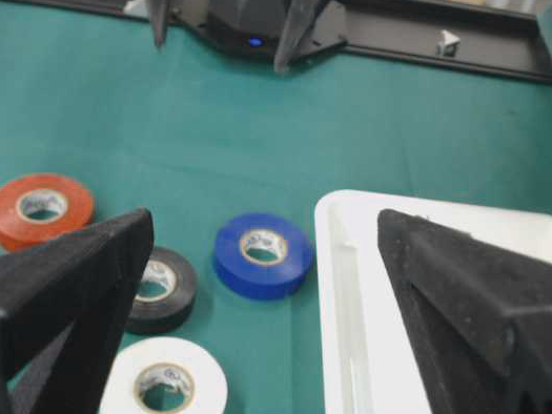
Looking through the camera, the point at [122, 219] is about 14 cm away.
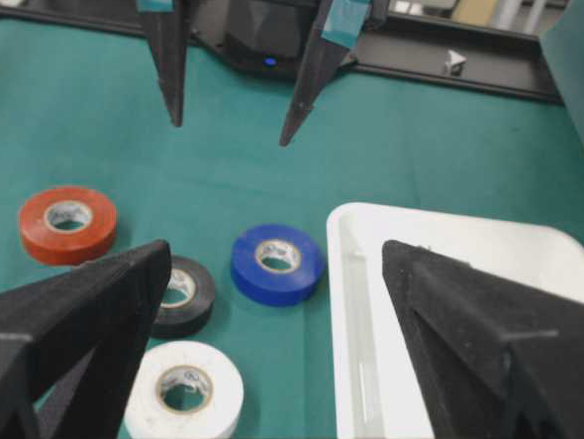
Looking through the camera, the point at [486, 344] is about 9 cm away.
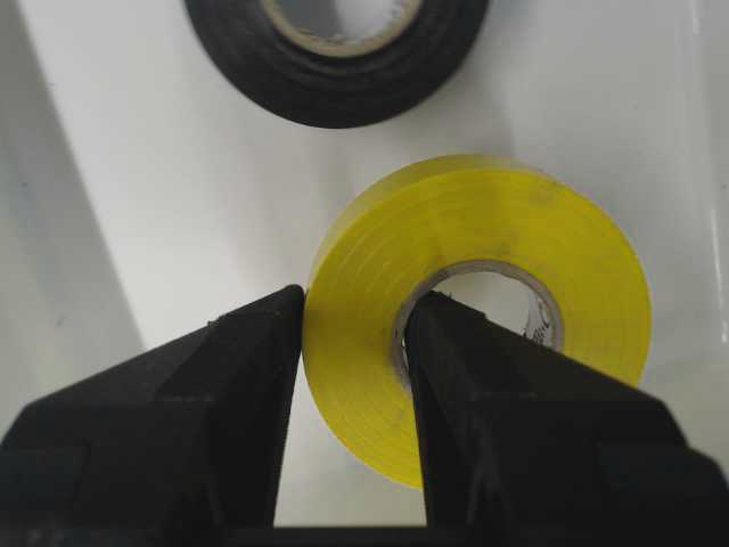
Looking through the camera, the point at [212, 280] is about 19 cm away.
